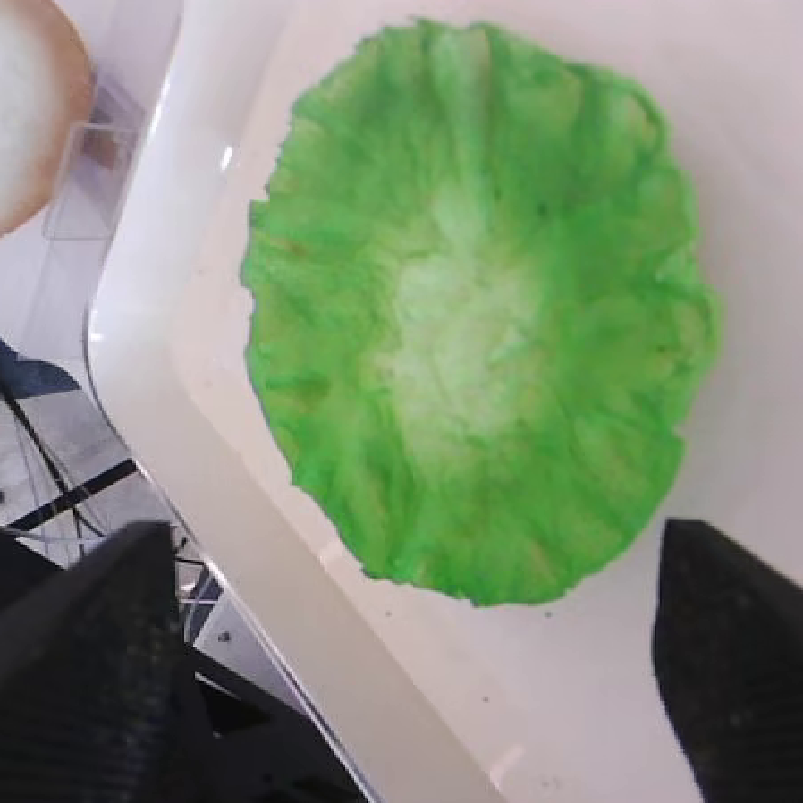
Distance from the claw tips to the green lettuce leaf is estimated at 78 millimetres.
